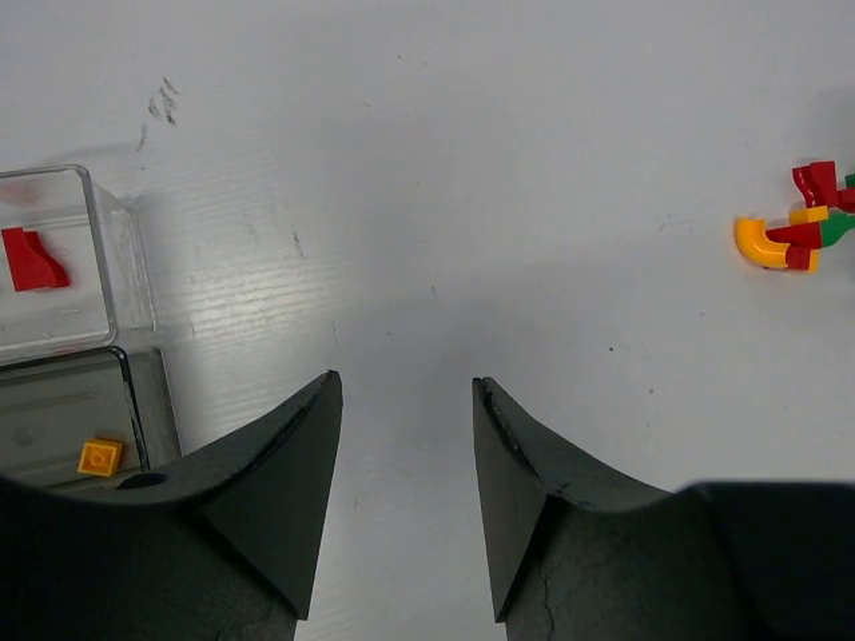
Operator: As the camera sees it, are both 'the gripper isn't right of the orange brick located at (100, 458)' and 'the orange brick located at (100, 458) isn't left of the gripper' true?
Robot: no
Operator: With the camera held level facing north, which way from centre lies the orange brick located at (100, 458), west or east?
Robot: west
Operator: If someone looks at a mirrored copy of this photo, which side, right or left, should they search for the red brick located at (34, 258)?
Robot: right
